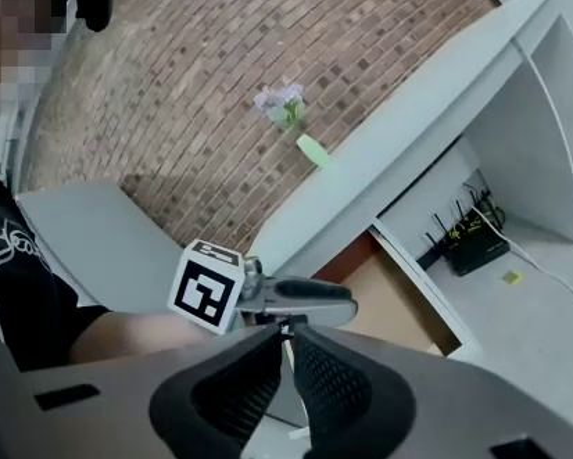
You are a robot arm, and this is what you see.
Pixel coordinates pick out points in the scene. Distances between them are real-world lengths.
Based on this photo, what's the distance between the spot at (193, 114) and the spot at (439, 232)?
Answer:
About 1.192 m, straight-line.
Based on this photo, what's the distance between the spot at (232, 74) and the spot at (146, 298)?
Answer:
About 0.914 m, straight-line.
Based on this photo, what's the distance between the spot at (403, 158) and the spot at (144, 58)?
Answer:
About 1.154 m, straight-line.
